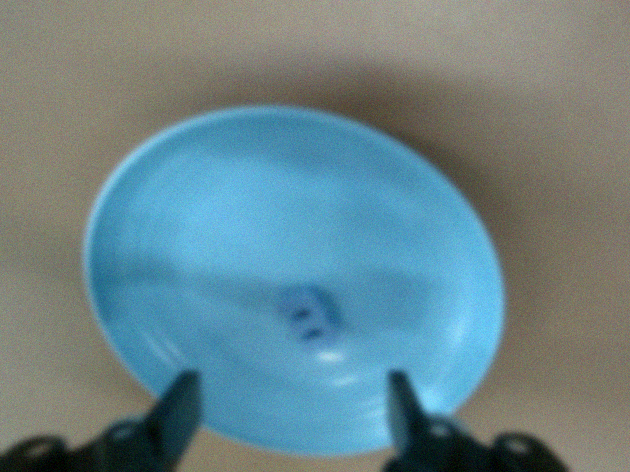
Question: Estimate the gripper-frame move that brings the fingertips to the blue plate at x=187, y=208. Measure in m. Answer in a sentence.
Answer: In gripper coordinates, the offset from the fingertips to the blue plate at x=187, y=208 is 0.052 meters to the left, 0.076 meters up and 0.024 meters forward.

